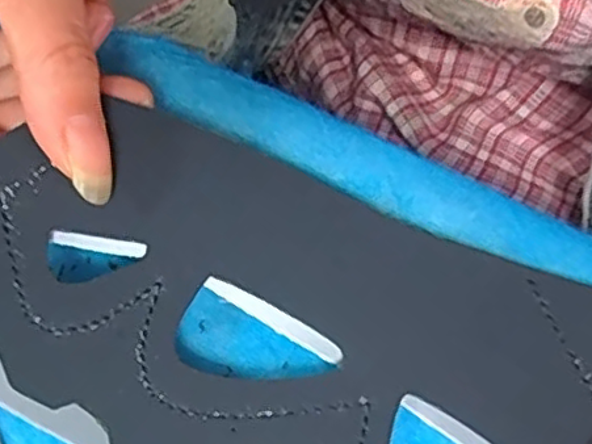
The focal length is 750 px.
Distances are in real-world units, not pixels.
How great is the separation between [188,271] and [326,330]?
0.121 ft

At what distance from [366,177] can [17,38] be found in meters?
0.097

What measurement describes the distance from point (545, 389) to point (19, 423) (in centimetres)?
12.7

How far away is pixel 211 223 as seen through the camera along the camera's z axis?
18.5cm

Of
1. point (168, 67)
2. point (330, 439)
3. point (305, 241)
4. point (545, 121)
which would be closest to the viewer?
point (330, 439)

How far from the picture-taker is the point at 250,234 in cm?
18.7

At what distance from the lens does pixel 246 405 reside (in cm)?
17.1

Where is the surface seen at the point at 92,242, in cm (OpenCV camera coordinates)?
(-4.8, 0.5, 17.4)

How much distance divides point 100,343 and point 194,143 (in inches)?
2.25

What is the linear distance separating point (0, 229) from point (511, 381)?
0.127 meters

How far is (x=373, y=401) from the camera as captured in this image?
0.587 feet

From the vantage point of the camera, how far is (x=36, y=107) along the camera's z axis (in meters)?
0.169

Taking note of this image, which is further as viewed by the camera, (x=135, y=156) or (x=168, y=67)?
(x=168, y=67)

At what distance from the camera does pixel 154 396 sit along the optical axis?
164mm

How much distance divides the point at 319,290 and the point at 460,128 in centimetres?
15.3

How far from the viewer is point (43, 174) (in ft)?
0.569

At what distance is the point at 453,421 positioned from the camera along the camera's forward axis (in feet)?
0.598

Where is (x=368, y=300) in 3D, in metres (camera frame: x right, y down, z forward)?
(0.018, 0.020, 0.192)

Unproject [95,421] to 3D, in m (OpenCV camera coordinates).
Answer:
(-0.044, 0.044, 0.158)

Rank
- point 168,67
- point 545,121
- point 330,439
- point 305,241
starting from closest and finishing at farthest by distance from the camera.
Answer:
point 330,439, point 305,241, point 168,67, point 545,121

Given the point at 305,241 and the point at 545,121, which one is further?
the point at 545,121

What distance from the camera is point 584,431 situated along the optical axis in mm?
183
